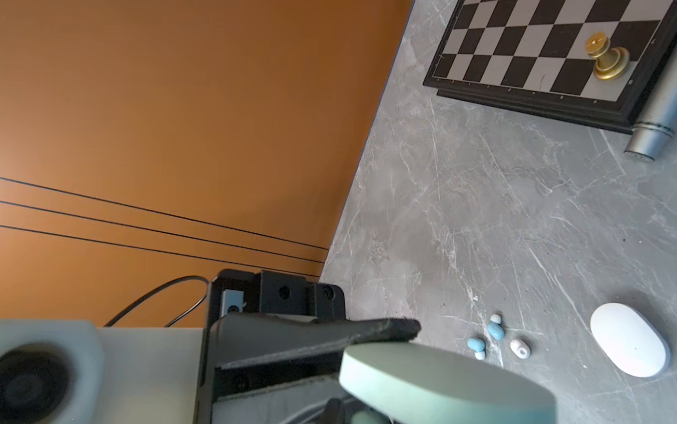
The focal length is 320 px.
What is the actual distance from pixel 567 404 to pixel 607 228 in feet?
0.554

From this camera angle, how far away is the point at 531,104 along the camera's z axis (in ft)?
1.198

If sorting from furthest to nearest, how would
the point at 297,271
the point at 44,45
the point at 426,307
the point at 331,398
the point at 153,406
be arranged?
the point at 297,271
the point at 44,45
the point at 426,307
the point at 153,406
the point at 331,398

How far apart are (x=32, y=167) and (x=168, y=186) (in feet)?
0.608

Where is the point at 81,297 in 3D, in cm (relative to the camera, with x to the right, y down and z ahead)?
(-46.7, 14.9, 63.9)

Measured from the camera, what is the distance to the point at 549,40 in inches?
14.23

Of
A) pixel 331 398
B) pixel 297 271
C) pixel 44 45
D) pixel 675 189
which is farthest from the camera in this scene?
pixel 297 271

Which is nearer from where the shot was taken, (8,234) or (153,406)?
(153,406)

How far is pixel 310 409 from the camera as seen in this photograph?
0.335 ft

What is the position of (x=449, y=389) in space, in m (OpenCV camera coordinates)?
(0.024, 0.035, 0.065)

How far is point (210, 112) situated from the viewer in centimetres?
64.9

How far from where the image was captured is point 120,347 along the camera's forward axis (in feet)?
0.422

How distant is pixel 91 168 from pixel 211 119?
21.0 cm

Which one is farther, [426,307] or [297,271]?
[297,271]

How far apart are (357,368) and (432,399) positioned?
0.024m

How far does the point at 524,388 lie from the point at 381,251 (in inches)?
20.88

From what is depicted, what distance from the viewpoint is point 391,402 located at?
0.071 metres

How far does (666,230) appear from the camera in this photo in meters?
0.261

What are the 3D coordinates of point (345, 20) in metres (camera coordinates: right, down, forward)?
(0.020, -0.378, 0.707)

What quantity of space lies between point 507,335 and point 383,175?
369 mm

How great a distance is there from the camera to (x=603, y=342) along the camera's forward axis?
262 mm

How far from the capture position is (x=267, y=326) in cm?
12.4
